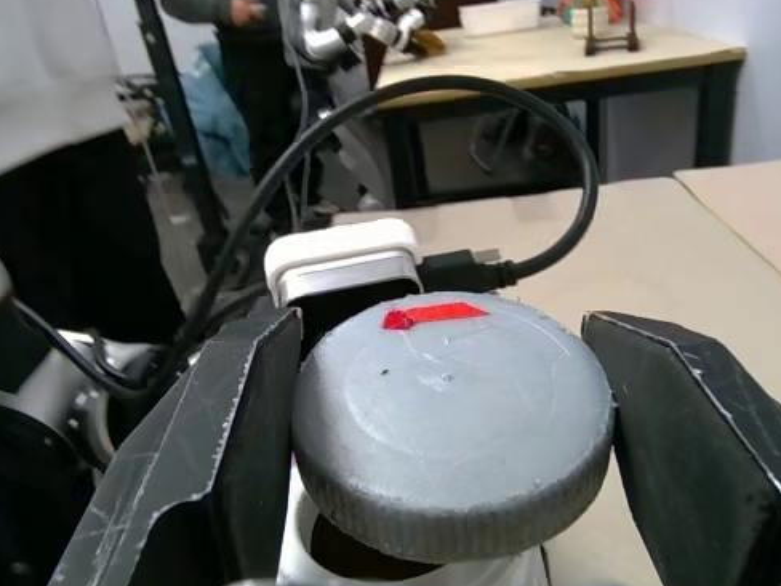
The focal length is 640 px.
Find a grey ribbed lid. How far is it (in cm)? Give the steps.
Pixel: (452, 439)
Edge pixels: (293, 428), (612, 428)
Size in the image = 612 - 293 = 319 px
True size ≈ 4.2 cm
Depth = focal length · true size / size in the image = 640 · 4.2 / 319 = 8.4 cm
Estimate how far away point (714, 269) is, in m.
0.506
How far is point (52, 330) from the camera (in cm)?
31.5
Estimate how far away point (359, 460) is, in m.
0.078
